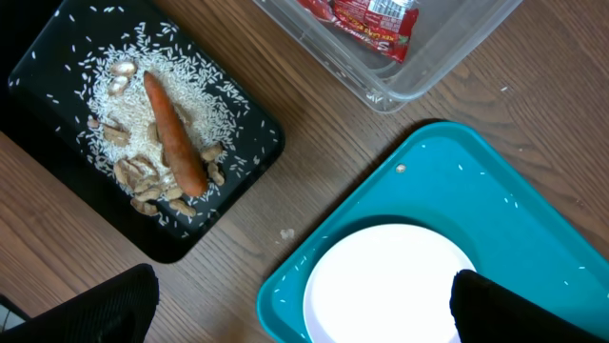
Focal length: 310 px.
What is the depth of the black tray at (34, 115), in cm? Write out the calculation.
Actual size ≈ 19.3 cm
Edge pixels: (53, 173), (182, 31)
Size in the image = √((182 − 53)² + (173 − 31)²) = 192 px
Distance from the camera = focal length × actual size ÷ size in the image = 310 × 19.3 ÷ 192 = 31.2 cm
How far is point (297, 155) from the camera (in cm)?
32.1
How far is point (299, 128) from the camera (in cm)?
31.6
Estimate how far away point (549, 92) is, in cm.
30.0
